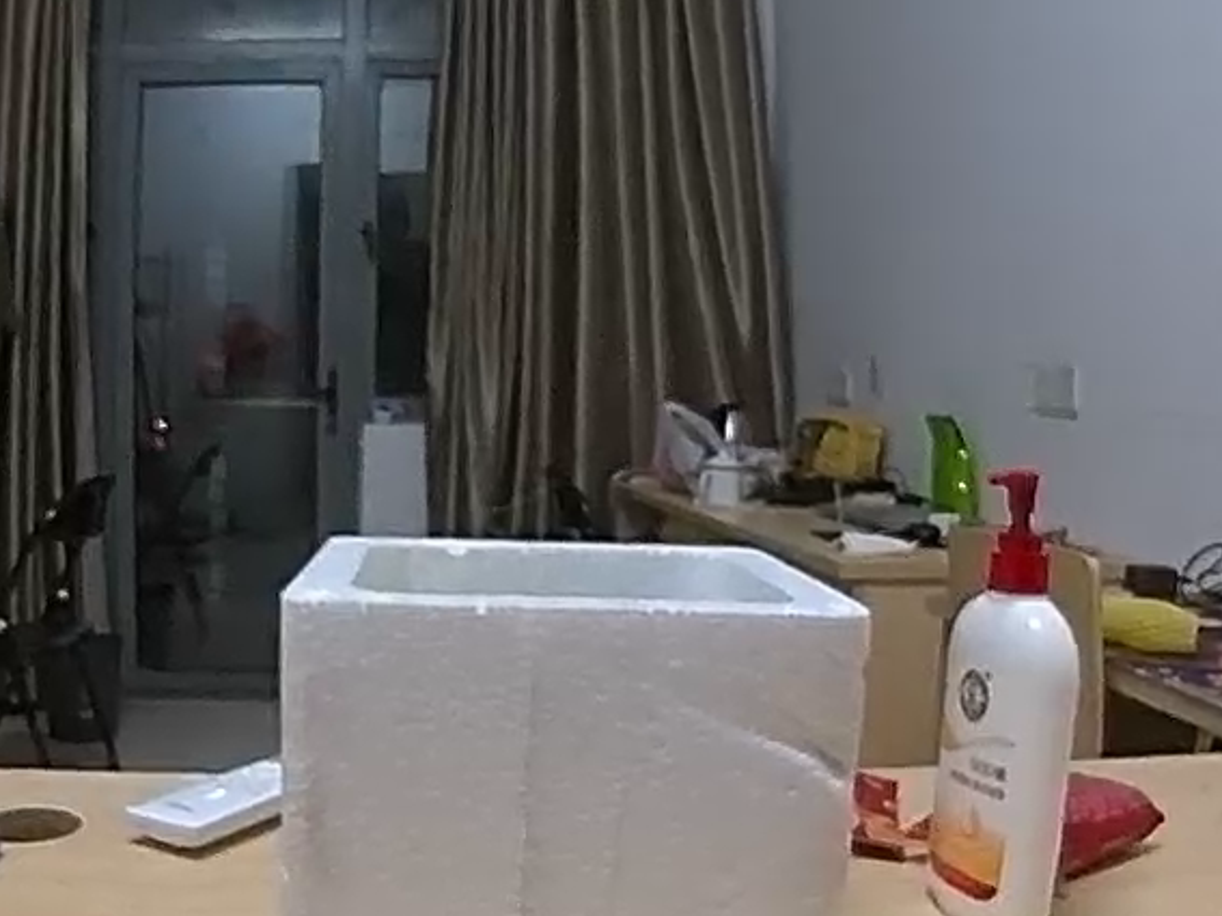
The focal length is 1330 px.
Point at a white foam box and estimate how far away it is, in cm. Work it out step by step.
Pixel: (559, 815)
Edges: (283, 812), (849, 821)
Size in pixels = √((849 - 283)² + (821 - 812)²) = 566 px
Actual size ≈ 16.9 cm
Distance from the camera = focal length · actual size / size in pixels = 1330 · 16.9 / 566 = 39.7 cm
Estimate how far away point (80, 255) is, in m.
3.661
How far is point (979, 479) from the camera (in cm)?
253.0
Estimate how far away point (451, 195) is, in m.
3.702
